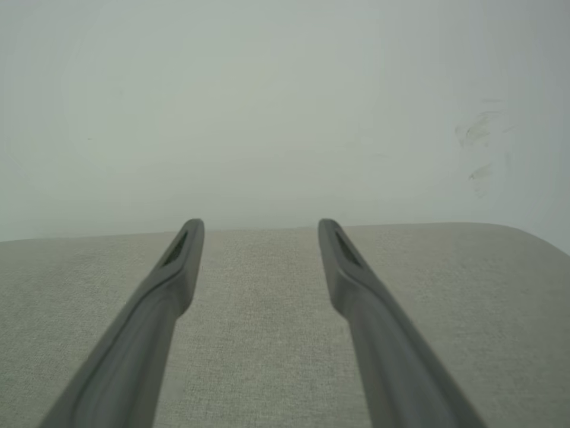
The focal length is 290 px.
depth to the spot at (x=287, y=312) = 30.5 centimetres.
range to the spot at (x=378, y=295) = 7.7 centimetres.
range to the spot at (x=265, y=299) = 32.2 centimetres.
farther object (the spot at (x=516, y=107) | the spot at (x=92, y=186)) = The spot at (x=92, y=186).
